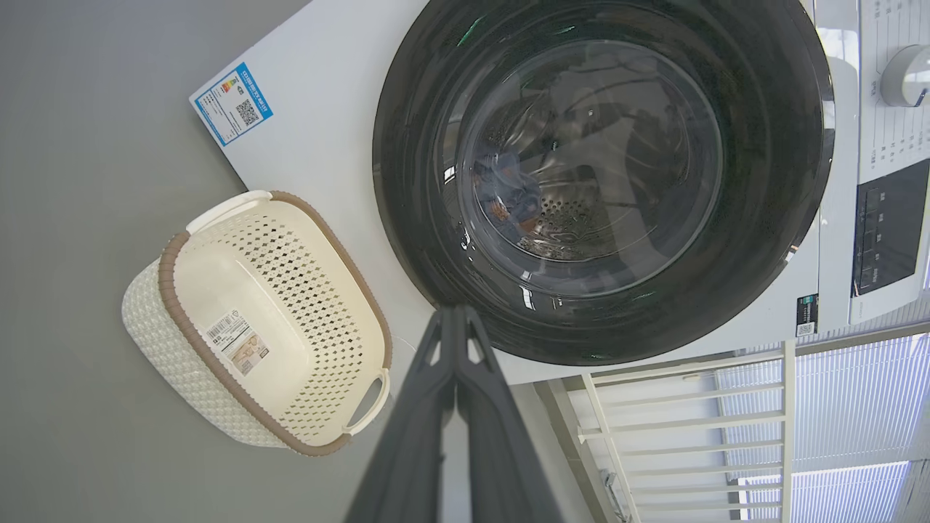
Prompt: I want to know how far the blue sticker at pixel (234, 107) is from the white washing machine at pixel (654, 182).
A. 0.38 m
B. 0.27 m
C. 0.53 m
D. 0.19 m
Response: C

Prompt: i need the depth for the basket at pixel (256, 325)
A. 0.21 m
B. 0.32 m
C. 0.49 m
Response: C

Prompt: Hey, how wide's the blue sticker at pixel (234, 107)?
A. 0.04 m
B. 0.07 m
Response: B

